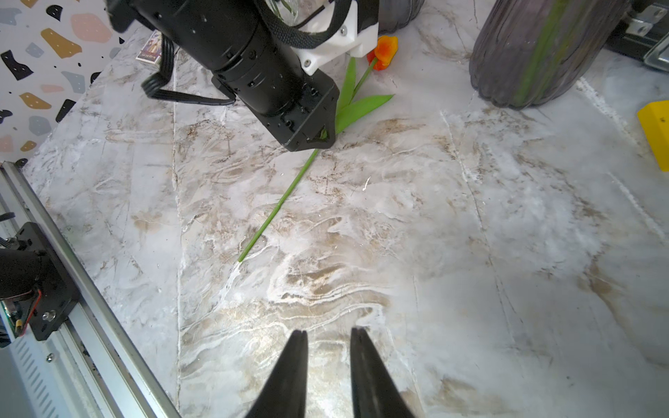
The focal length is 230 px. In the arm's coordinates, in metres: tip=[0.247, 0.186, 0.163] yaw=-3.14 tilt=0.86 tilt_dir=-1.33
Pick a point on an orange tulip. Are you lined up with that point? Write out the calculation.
Orange tulip: at (278, 207)
Where the gripper would land if it went straight down: (370, 319)
Error right in the picture ≈ -0.108 m
Error up in the picture ≈ 0.117 m
Picture right, in the arm's axes = (cos(yaw), sin(yaw)) = (cos(-3.14), sin(-3.14)) = (-1.000, -0.002)
Picture up, in the arm's axes = (-sin(yaw), cos(yaw)) = (0.002, -1.000)
Move = error right × picture right + error up × picture up = -0.108 × (-1.000, -0.002) + 0.117 × (0.002, -1.000) = (0.108, -0.117) m
New position = tip + move = (0.247, 0.186) + (0.108, -0.117) = (0.355, 0.069) m
Length of the move = √(0.108² + (-0.117)²) = 0.159 m
Lined up (within 0.02 m)? 0.159 ≥ 0.02, so no
